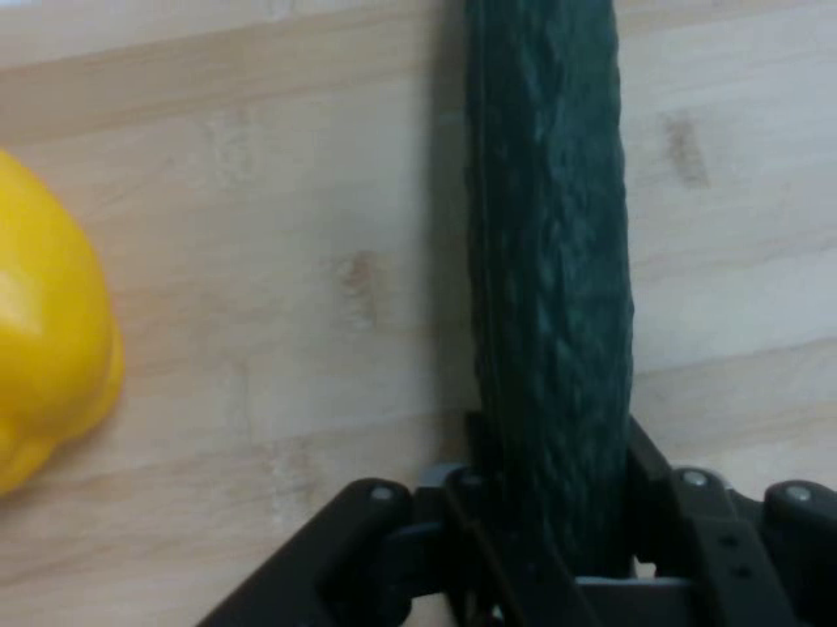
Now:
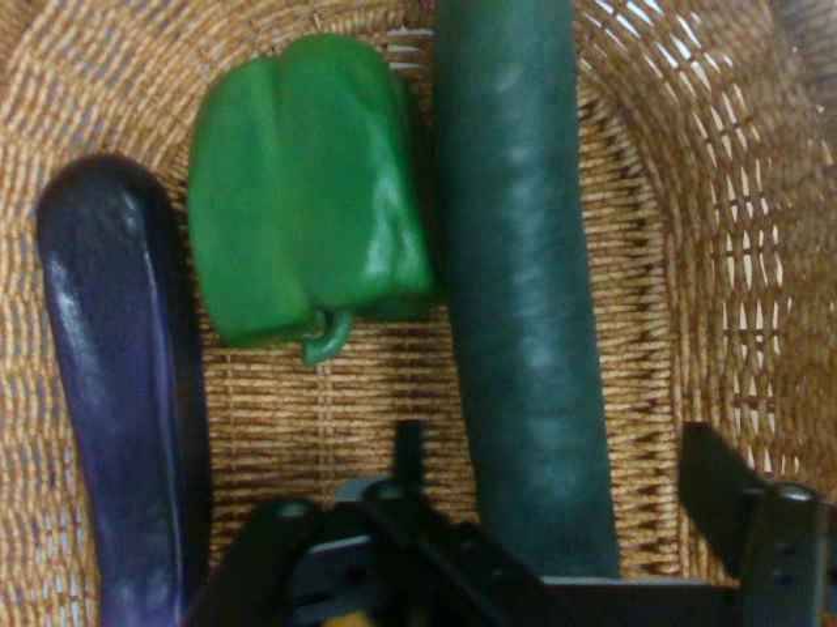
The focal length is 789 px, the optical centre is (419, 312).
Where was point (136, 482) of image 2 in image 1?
out of view
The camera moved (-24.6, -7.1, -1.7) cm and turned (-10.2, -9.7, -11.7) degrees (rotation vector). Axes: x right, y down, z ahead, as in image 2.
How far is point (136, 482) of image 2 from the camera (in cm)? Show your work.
Same point in image 1: out of view, so can't triangulate
Depth by eye ≈ 24.1 cm
